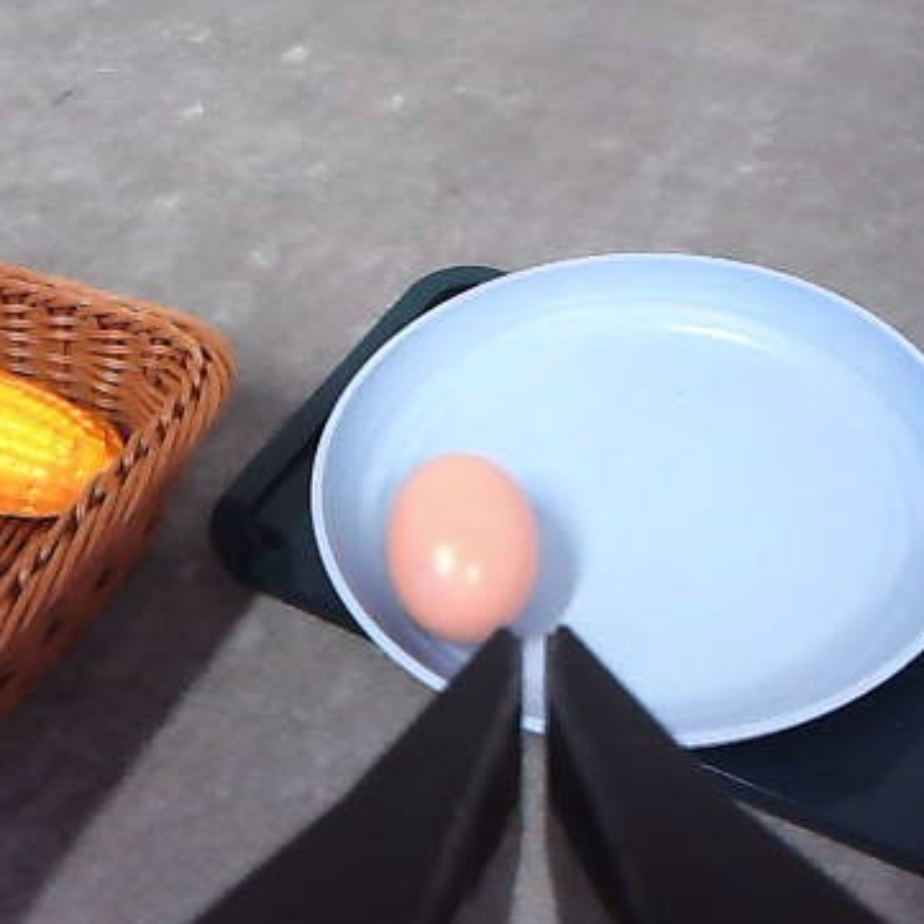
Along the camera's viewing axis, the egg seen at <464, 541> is twelve inches out.
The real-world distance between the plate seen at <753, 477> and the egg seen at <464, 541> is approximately four inches.
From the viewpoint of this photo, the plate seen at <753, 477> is fourteen inches away.
